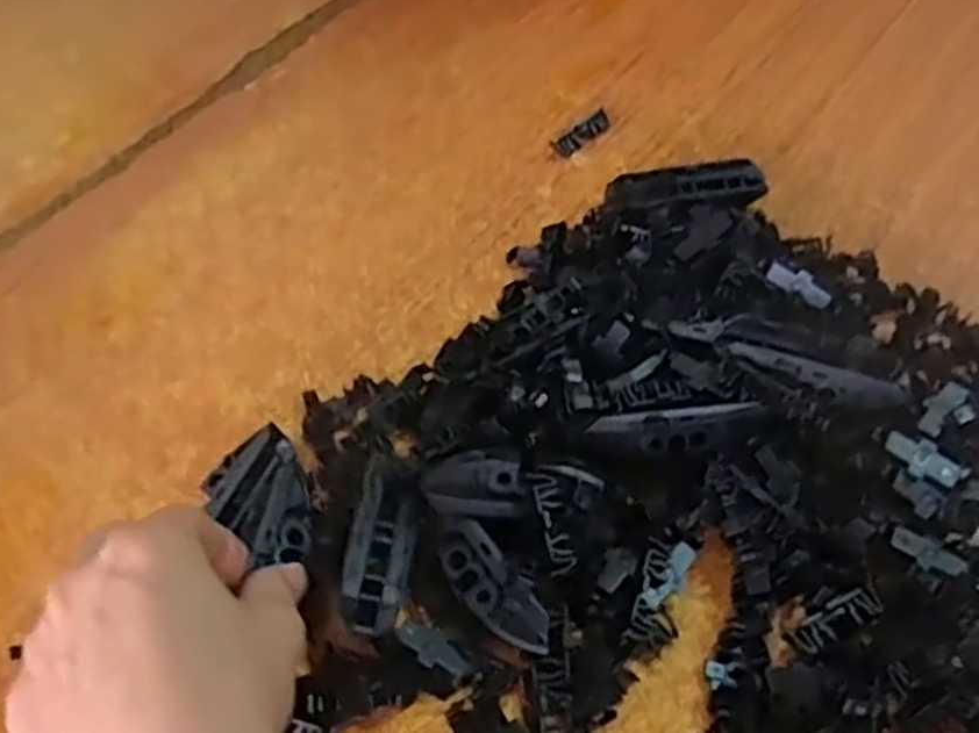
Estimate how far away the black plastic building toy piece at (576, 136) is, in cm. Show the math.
Endpoints: (555, 153), (607, 116)
True size ~ 3.3 cm
Size in pixels = sqrt((607 - 555)**2 + (153 - 116)**2) = 64 px
Focal length ~ 920 px
Depth = focal length * true size / size in pixels = 920 * 3.3 / 64 = 47.4 cm
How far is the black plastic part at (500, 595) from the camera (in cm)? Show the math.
Endpoints: (441, 532), (548, 651)
True size ~ 5.5 cm
Size in pixels = sqrt((548 - 441)**2 + (651 - 532)**2) = 160 px
Depth = focal length * true size / size in pixels = 920 * 5.5 / 160 = 31.6 cm
